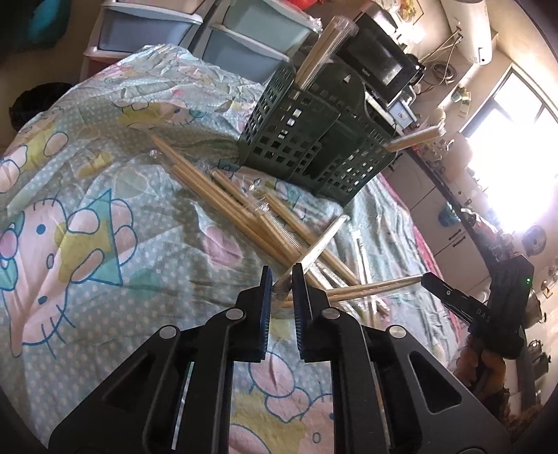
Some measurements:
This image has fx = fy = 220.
Going straight from the surface at (x=110, y=149) to the surface at (x=358, y=290) covers 25.1 cm.
Going straight from the surface at (x=173, y=165) to the surface at (x=339, y=192) covers 21.8 cm.
Going straight from the surface at (x=194, y=198) to the surface at (x=414, y=196) covers 170.0 cm.
The surface at (x=173, y=165) appears at a camera distance of 16.2 cm.
The depth of the surface at (x=358, y=290) is 17.2 cm.
Looking through the camera, the surface at (x=339, y=192) is about 29.3 cm away.
